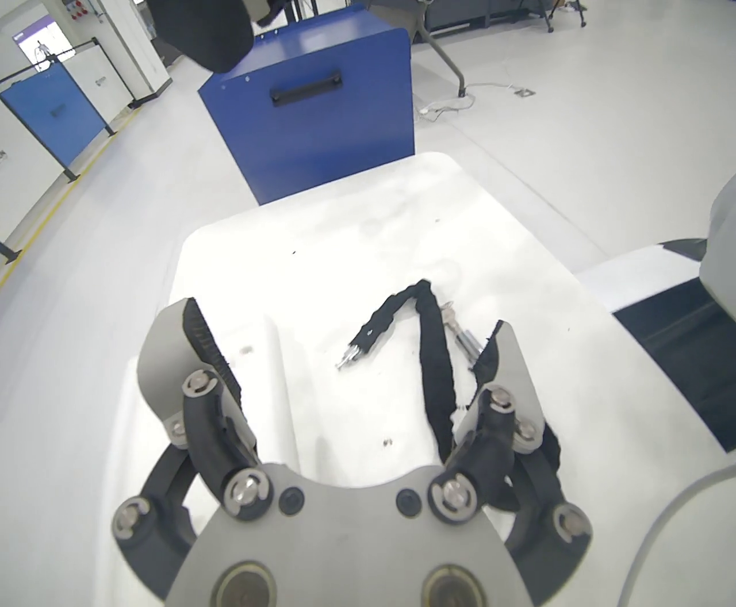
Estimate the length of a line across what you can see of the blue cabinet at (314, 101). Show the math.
True size: about 40.3 cm
Edge pixels: (219, 133), (411, 70)
Size in pixels = sqrt((411 - 219)^2 + (133 - 70)^2) = 202 px
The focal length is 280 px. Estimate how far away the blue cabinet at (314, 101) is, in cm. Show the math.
Depth = focal length * true size / size in pixels = 280 * 40.3 / 202 = 55.9 cm
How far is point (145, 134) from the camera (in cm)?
339.0
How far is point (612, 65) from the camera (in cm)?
203.5
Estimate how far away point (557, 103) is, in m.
1.801
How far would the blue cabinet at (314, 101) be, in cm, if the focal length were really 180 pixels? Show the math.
Depth = focal length * true size / size in pixels = 180 * 40.3 / 202 = 35.9 cm
